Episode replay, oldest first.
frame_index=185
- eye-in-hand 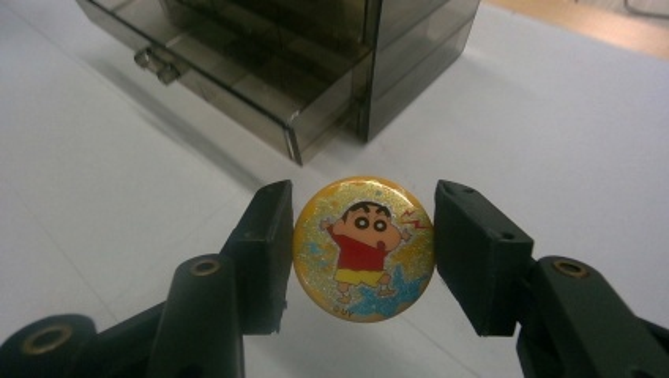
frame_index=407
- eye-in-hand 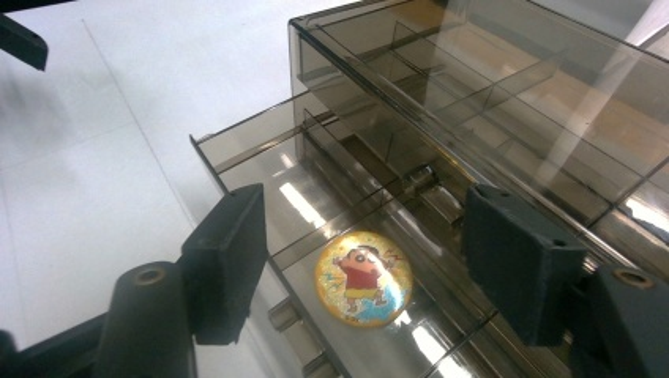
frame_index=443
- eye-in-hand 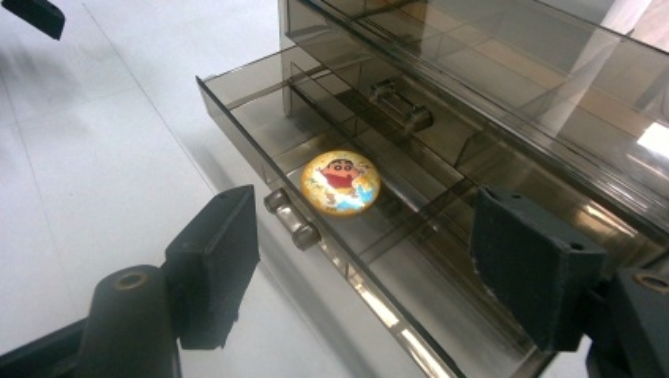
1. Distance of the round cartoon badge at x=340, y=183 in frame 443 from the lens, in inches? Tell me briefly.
Roughly 7.3 inches.
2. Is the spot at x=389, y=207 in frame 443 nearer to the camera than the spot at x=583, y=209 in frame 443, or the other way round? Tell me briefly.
The spot at x=583, y=209 in frame 443 is nearer.
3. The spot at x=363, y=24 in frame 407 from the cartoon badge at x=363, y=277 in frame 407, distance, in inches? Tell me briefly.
Around 5.0 inches.
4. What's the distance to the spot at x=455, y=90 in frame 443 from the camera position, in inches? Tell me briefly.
About 5.7 inches from the camera.
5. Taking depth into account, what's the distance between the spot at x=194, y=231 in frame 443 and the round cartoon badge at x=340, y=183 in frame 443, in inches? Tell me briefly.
approx 4.6 inches
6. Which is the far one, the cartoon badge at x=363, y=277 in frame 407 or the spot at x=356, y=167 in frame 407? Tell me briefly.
That's the spot at x=356, y=167 in frame 407.
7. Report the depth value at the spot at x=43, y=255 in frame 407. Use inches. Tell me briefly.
Roughly 7.8 inches from the viewpoint.
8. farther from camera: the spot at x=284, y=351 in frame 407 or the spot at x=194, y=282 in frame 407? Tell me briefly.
Farther: the spot at x=284, y=351 in frame 407
